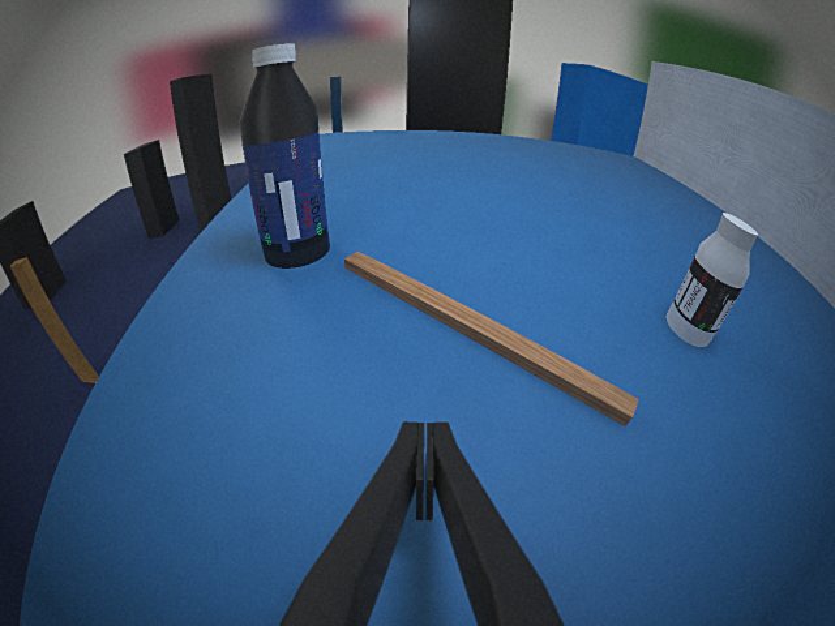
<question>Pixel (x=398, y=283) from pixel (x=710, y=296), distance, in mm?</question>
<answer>219</answer>
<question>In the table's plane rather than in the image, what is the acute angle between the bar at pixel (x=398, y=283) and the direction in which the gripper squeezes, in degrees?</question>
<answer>39</answer>
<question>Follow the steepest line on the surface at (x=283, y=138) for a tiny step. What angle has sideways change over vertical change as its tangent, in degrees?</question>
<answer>1</answer>
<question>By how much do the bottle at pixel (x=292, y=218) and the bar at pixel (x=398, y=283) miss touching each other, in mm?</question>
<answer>27</answer>
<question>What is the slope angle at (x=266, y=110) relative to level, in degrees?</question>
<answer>64</answer>
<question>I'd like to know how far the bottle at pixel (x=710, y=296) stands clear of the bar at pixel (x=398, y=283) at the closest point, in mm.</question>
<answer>96</answer>
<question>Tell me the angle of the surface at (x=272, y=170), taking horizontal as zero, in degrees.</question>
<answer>90</answer>
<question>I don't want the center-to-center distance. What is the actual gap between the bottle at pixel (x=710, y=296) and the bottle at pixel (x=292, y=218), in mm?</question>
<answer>279</answer>
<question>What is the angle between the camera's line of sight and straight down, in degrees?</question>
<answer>50</answer>
